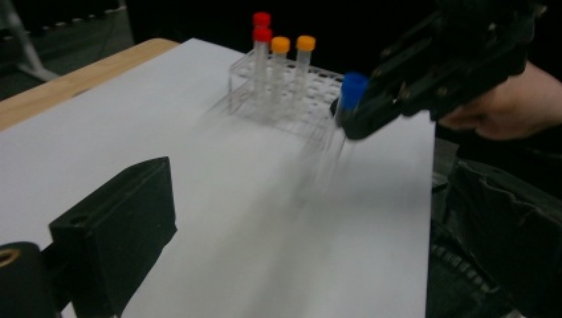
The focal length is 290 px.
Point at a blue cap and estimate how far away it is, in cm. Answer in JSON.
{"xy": [355, 81], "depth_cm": 19.7}
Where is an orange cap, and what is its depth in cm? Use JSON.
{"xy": [305, 40], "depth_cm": 35.4}
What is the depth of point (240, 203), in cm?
30.9
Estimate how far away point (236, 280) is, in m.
0.249
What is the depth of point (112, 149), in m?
0.346
